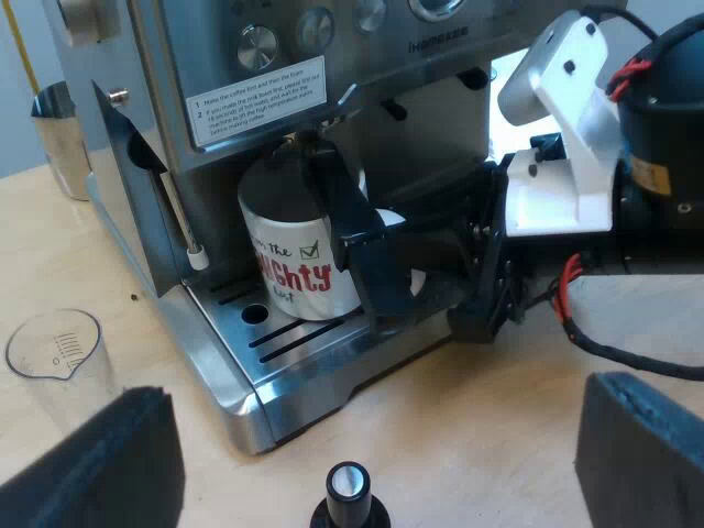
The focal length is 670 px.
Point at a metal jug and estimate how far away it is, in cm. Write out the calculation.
Pixel: (56, 138)
Edges: (45, 88), (82, 200)
Size in the image = sqrt((82 - 45)**2 + (200 - 88)**2) = 118 px
Real size ~ 10.4 cm
Depth = focal length * real size / size in the image = 670 * 10.4 / 118 = 59.1 cm
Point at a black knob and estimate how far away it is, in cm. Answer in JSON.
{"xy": [348, 488], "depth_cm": 36.6}
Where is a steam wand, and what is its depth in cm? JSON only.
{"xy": [182, 226], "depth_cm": 44.3}
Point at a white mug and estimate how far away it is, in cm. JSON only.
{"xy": [288, 249], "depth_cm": 41.8}
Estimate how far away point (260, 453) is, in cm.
45.4
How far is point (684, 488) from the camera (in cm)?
8.6
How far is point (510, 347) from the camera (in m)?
0.520
